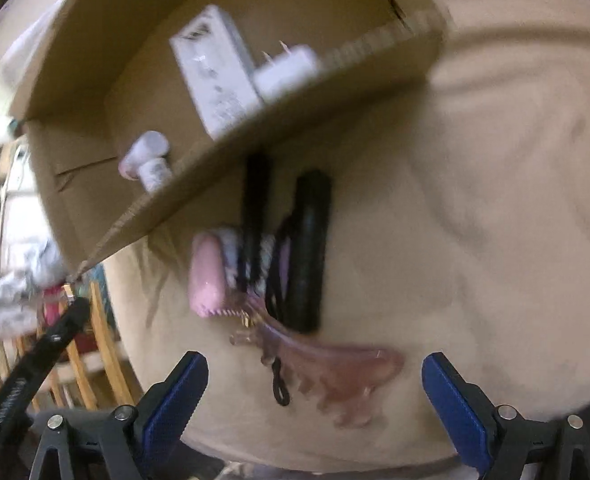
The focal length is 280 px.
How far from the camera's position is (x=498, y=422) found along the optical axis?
4.9 cm

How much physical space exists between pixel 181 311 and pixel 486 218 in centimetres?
21.5

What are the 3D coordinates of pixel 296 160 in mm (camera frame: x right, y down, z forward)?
(0, -45, 152)

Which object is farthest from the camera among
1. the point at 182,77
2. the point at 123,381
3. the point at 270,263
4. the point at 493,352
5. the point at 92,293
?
the point at 92,293

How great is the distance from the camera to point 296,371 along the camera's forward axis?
13.8 cm

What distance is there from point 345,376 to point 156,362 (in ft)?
0.674

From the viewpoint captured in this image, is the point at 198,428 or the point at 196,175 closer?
the point at 196,175

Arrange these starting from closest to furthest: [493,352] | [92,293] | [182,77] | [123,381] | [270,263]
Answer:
[493,352], [270,263], [182,77], [123,381], [92,293]

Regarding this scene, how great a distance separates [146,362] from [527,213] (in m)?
0.338

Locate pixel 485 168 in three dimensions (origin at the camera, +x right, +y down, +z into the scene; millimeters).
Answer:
(83, -35, 98)

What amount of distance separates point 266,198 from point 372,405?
0.422 feet

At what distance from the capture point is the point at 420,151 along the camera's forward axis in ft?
0.378

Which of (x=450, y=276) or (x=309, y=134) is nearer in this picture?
(x=450, y=276)

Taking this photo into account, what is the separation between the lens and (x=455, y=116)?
0.106 meters

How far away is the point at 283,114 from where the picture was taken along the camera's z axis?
9.4cm

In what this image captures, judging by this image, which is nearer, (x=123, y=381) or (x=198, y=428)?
(x=198, y=428)

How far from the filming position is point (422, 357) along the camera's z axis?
0.355ft

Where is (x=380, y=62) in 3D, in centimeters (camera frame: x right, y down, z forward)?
(2.5, -5.8, 7.2)

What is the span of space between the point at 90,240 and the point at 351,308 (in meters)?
0.229

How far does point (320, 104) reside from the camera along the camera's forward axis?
3.98 inches

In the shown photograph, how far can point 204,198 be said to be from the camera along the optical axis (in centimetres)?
19.2

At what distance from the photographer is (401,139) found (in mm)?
121

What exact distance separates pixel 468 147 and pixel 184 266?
0.202 meters
